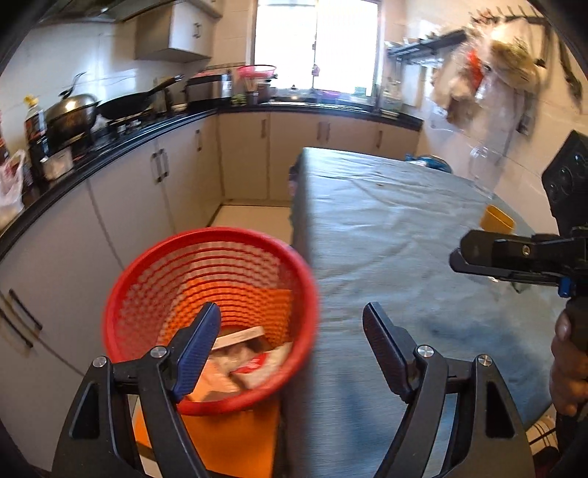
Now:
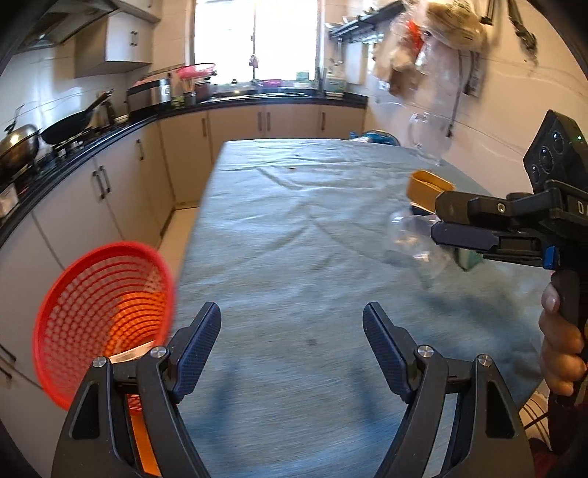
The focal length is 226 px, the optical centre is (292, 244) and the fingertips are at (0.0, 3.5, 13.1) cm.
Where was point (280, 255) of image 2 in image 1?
[397, 262]
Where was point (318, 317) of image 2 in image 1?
[435, 314]
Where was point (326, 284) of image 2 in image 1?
[434, 289]
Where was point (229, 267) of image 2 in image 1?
[360, 267]
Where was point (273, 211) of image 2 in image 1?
[379, 223]
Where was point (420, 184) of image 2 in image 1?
[493, 217]
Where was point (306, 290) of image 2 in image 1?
[422, 293]
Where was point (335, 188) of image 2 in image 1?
[420, 210]
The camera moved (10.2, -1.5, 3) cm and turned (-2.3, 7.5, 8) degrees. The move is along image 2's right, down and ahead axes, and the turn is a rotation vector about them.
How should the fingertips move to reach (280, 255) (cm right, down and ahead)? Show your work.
In image 1: (397, 262)
Lens distortion: too large to triangulate
Depth ≈ 22.5 cm
Right of the camera = (x − centre x) × depth / focal length = (280 − 292) × 22.5 / 226 = -1.2 cm
Down from the camera = (y − centre y) × depth / focal length = (255 − 244) × 22.5 / 226 = 1.1 cm
Offset = (right, down, depth) − fingertips = (-1.2, 1.1, 22.5) − (0.0, 3.5, 13.1) = (-1.2, -2.4, 9.4) cm
Is that point where the fingertips would close? no
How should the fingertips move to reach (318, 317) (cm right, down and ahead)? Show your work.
In image 1: (435, 314)
Lens distortion: too large to triangulate
Depth ≈ 17.1 cm
Right of the camera ≈ 2.1 cm
Down from the camera ≈ 5.7 cm
Offset = (right, down, depth) − fingertips = (2.1, 5.7, 17.1) − (0.0, 3.5, 13.1) = (2.1, 2.2, 4.0) cm
Is that point where the fingertips would close? no
